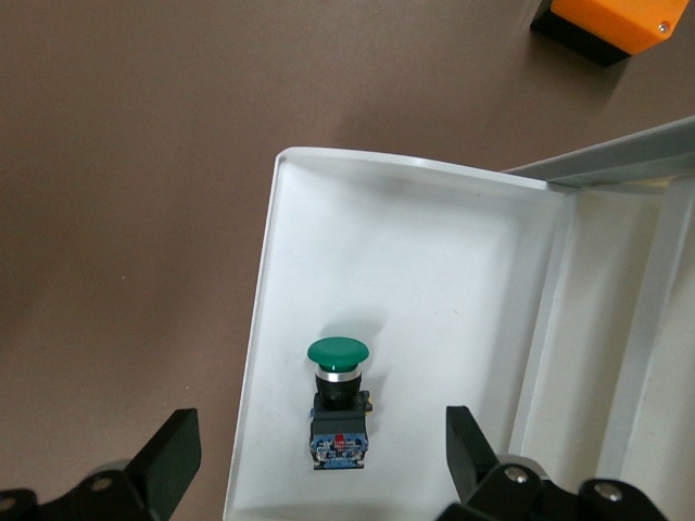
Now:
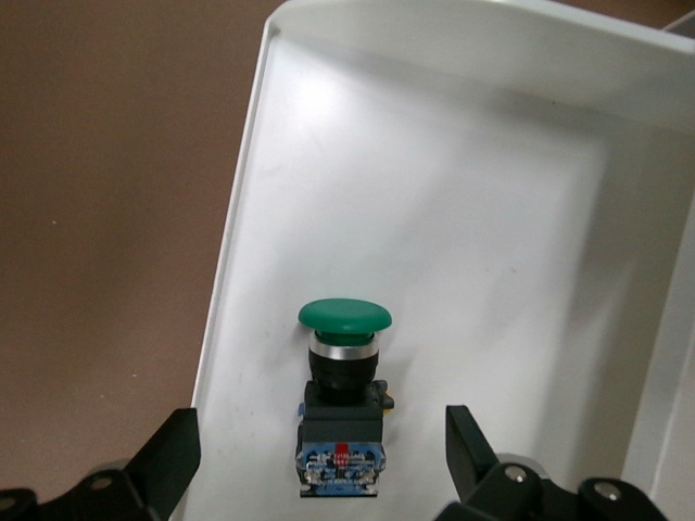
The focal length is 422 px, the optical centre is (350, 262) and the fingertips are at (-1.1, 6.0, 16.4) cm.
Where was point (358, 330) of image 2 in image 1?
[346, 363]
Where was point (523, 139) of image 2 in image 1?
[459, 221]
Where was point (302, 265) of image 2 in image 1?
[308, 315]
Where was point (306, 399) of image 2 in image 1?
[315, 406]
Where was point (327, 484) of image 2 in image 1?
[331, 461]
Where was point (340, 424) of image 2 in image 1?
[338, 422]
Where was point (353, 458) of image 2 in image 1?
[347, 443]
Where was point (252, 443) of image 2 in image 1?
[280, 435]
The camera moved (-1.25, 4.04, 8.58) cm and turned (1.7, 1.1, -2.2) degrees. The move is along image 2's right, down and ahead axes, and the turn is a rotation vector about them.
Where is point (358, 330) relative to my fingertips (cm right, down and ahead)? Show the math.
Same point in image 1: (346, 363)
Lens distortion: small
Corrected for the turn = (346, 363) rotated by (-1.7, -1.1, 2.2) degrees = (334, 376)
Parallax in y = 376 - 330 = 46 px
Pixels from centre = 376 - 262 = 114 px
Depth = (focal length × move down - pixels from centre × move ahead) / parallax = (422 × 4.04 - 114 × 8.58) / 46 = (1704.88 - 978.12) / 46 = 726.76 / 46 = 15.8 cm
Right of the camera = (x - centre x) × depth / focal length = (358 - 350) × 15.8 / 422 = 0.3 cm
Down from the camera = (y - centre y) × depth / focal length = (330 - 262) × 15.8 / 422 = 2.5 cm
Offset = (right, down, depth) - fingertips = (0.3, 2.5, 15.8) - (-1.1, 6.0, 16.4) = (1.4, -3.5, -0.6) cm
Between the fingers? no
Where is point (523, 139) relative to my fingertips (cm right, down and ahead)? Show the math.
Same point in image 1: (459, 221)
Lens distortion: small
Corrected for the turn = (459, 221) rotated by (-1.7, -1.1, 2.2) degrees = (451, 238)
Parallax in y = 238 - 139 = 99 px
Pixels from centre = 238 - 262 = -24 px
Depth = (focal length × move down - pixels from centre × move ahead) / parallax = (422 × 4.04 - (-24) × 8.58) / 99 = (1704.88 - (-205.92)) / 99 = 1910.8 / 99 = 19.3 cm
Right of the camera = (x - centre x) × depth / focal length = (523 - 350) × 19.3 / 422 = 7.9 cm
Down from the camera = (y - centre y) × depth / focal length = (139 - 262) × 19.3 / 422 = -5.6 cm
Offset = (right, down, depth) - fingertips = (7.9, -5.6, 19.3) - (-1.1, 6.0, 16.4) = (9.0, -11.6, 2.9) cm
Between the fingers? no
